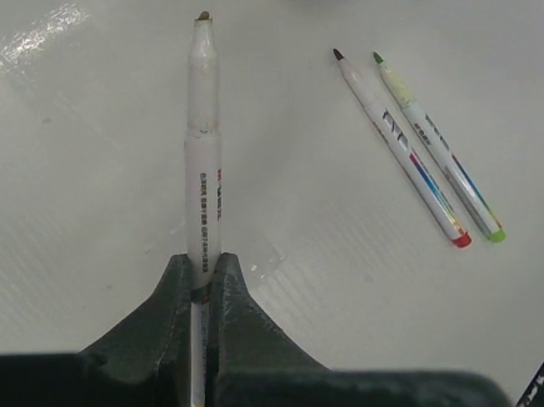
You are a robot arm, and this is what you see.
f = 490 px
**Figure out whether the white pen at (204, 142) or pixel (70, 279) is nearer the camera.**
The white pen at (204, 142).

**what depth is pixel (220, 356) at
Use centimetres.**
Roughly 8.0 cm.

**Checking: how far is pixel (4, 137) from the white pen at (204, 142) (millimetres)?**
Roughly 113 mm.

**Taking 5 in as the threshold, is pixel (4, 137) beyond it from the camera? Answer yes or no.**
Yes.

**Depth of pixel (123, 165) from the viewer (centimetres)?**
Roughly 21.2 cm.

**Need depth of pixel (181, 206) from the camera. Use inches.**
Roughly 8.8 in.

